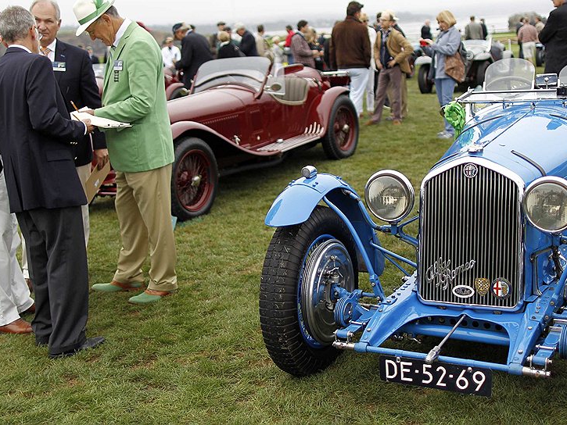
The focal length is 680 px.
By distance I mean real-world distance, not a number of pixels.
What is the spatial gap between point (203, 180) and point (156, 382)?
11.9 ft

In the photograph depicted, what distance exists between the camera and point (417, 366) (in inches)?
115

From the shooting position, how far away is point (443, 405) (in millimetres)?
3142

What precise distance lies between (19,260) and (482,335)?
4340 mm

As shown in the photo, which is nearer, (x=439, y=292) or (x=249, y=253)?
(x=439, y=292)

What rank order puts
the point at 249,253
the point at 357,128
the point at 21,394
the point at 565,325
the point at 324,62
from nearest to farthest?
the point at 565,325 < the point at 21,394 < the point at 249,253 < the point at 357,128 < the point at 324,62

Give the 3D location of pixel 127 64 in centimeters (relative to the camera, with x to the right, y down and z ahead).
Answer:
(-99, -94, 437)

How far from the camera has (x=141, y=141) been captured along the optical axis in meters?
4.48

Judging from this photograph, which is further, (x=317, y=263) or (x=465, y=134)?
(x=465, y=134)

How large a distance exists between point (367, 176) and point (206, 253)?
2914 millimetres

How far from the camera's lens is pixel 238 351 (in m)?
3.94

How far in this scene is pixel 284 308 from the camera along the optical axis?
3276mm

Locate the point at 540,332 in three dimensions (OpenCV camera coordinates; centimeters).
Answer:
(116, 54, 303)

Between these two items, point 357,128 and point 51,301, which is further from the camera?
point 357,128

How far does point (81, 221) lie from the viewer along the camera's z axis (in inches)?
158

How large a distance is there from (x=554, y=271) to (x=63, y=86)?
130 inches

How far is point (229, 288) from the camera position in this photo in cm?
494

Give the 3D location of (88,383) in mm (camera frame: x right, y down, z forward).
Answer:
(-1034, 909, 3678)

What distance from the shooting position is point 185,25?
1399 centimetres

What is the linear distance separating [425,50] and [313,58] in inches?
183

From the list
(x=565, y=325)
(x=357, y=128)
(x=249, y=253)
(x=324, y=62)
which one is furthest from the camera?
(x=324, y=62)

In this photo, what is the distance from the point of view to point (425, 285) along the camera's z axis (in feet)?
10.9

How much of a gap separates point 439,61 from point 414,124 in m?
1.90
